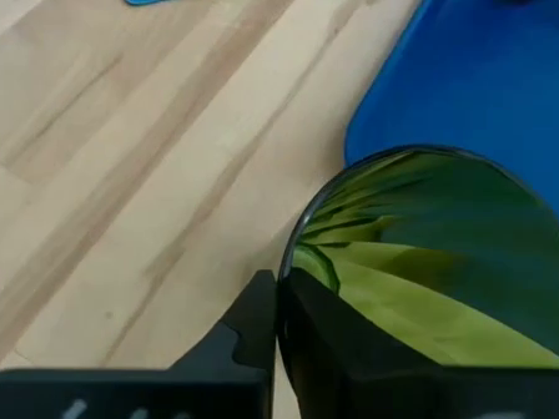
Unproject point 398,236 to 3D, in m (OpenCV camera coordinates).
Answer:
(0.040, 0.009, 0.143)

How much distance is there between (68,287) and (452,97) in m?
0.32

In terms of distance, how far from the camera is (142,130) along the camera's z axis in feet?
0.84

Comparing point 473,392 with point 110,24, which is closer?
point 473,392

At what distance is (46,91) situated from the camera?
0.24 metres

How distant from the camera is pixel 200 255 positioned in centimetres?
24.5

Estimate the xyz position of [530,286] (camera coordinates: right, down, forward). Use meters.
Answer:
(0.078, 0.024, 0.135)

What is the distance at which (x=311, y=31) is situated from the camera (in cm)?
32.8

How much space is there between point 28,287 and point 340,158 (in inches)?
8.59

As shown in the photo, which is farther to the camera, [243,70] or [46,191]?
[243,70]

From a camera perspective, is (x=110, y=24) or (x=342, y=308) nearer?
(x=342, y=308)

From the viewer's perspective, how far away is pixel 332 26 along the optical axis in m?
0.34

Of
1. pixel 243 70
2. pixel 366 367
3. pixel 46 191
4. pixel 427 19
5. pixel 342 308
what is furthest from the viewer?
pixel 427 19

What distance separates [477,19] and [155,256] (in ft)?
1.18

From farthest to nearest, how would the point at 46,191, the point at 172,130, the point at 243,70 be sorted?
the point at 243,70 → the point at 172,130 → the point at 46,191

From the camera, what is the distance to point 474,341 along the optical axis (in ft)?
0.44

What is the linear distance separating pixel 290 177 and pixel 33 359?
19.0cm

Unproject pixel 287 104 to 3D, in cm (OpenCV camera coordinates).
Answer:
(0.5, -7.7, 30.0)

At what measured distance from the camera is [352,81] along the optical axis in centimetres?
32.6

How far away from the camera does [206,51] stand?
11.48 inches

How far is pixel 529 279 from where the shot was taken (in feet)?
0.44

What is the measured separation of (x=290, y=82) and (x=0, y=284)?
0.23 metres

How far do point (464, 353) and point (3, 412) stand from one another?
0.431 feet
